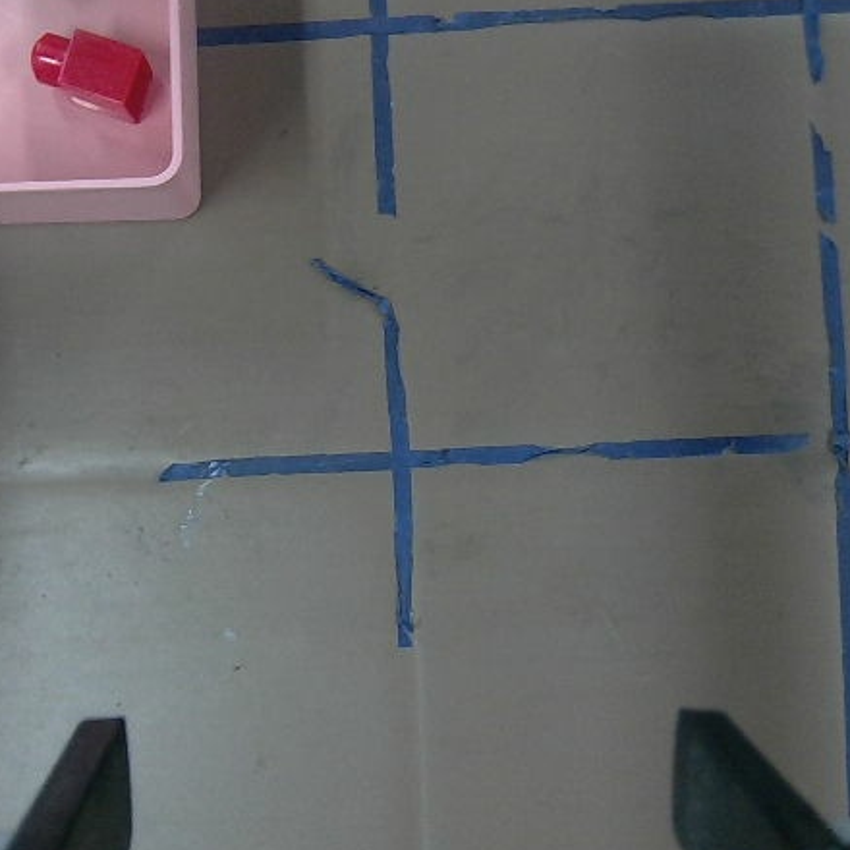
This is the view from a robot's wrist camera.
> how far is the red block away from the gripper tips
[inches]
15.8 in.
